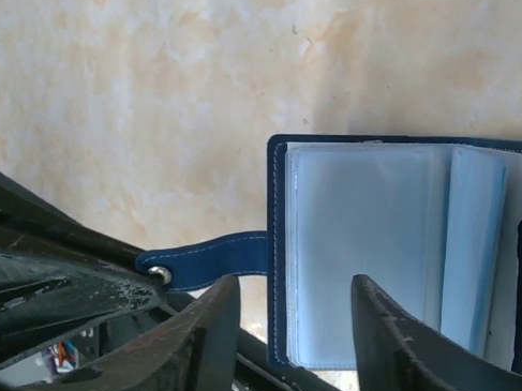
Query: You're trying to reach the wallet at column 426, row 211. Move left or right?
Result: right
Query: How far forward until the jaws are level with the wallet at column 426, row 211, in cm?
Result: 3.6
